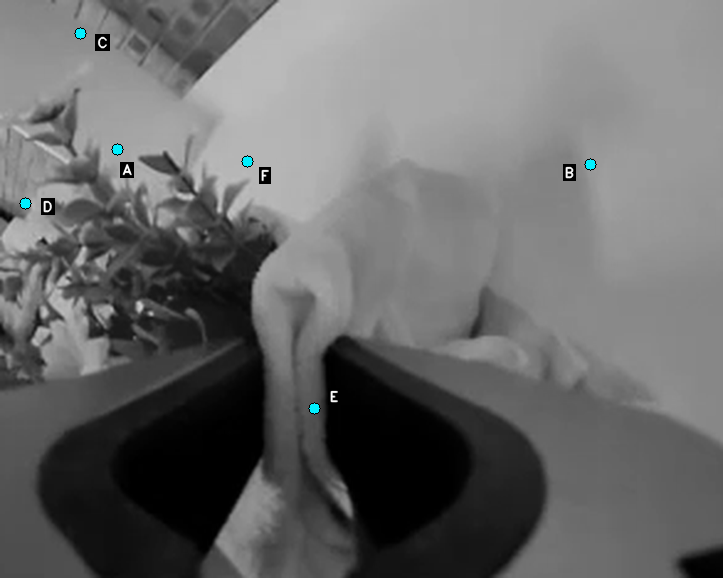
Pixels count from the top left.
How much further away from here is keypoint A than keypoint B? 323 millimetres
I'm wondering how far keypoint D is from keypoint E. 2295 millimetres
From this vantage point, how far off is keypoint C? 430 millimetres
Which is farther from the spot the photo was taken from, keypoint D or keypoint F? keypoint D
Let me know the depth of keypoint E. 90 millimetres
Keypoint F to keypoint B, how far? 388 millimetres
